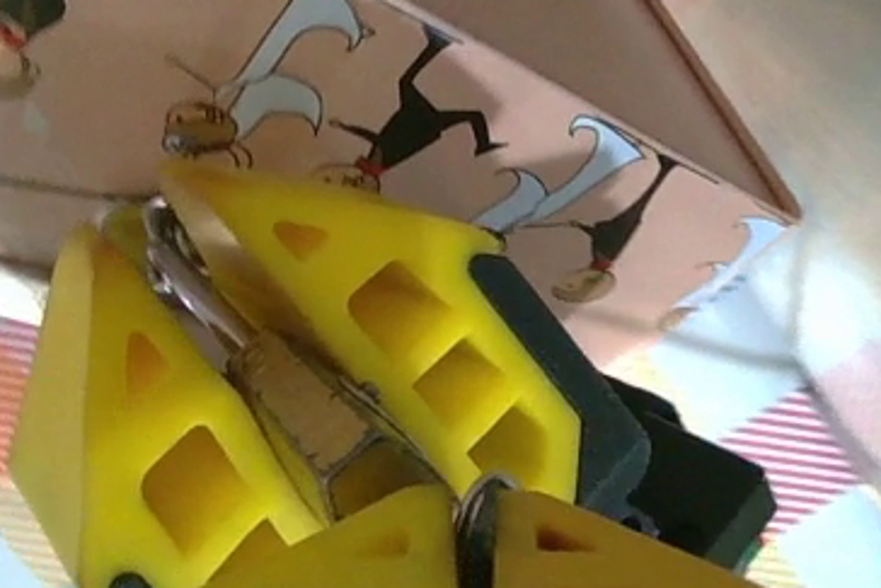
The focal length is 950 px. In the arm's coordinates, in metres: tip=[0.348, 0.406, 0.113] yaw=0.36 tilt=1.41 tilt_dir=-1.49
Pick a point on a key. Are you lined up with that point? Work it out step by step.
Key: at (473, 519)
Going straight down, the gripper lands: right of the image
Error right in the image: about -0.007 m
Error up in the image: about 0.010 m
Image right, in the arm's axes = (cos(yaw), sin(yaw)) = (cos(0.36), sin(0.36)) = (0.936, 0.352)
Image up, in the arm's axes = (-sin(yaw), cos(yaw)) = (-0.352, 0.936)
Move = error right * image right + error up * image up = -0.007 * (0.936, 0.352) + 0.010 * (-0.352, 0.936) = (-0.010, 0.007) m
New position = tip + move = (0.348, 0.406) + (-0.010, 0.007) = (0.338, 0.413) m
Length of the move = sqrt((-0.010)^2 + 0.007^2) = 0.012 m
Lined up (within 0.02 m)? 0.012 < 0.02, so yes
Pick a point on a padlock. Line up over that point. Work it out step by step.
Padlock: at (311, 414)
Going straight down, the gripper lands: right of the image
Error right in the image: about -0.017 m
Error up in the image: about -0.009 m
Image right, in the arm's axes = (cos(yaw), sin(yaw)) = (cos(0.36), sin(0.36)) = (0.936, 0.352)
Image up, in the arm's axes = (-sin(yaw), cos(yaw)) = (-0.352, 0.936)
Move = error right * image right + error up * image up = -0.017 * (0.936, 0.352) + (-0.009) * (-0.352, 0.936) = (-0.013, -0.014) m
New position = tip + move = (0.348, 0.406) + (-0.013, -0.014) = (0.335, 0.392) m
Length of the move = sqrt((-0.013)^2 + (-0.014)^2) = 0.019 m
Already lined up (within 0.02 m)? 0.019 < 0.02, so yes
